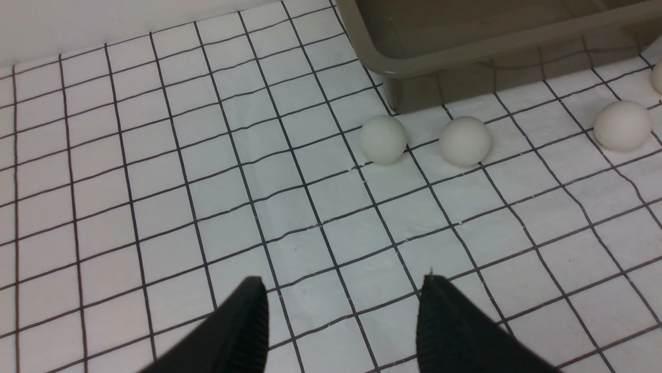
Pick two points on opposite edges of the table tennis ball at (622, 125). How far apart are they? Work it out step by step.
Physical size ~ 4.1 cm
Edges: (622, 101), (622, 151)
Apparent size = 151 - 101 = 50 px
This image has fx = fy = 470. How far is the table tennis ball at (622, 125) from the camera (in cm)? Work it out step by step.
Distance = focal length * physical size / apparent size = 470 * 4.1 / 50 = 38.5 cm
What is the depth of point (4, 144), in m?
0.441
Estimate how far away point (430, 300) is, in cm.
10.4
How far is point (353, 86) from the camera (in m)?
0.451
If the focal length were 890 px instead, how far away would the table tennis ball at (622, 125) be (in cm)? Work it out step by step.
Distance = focal length * physical size / apparent size = 890 * 4.1 / 50 = 73.0 cm
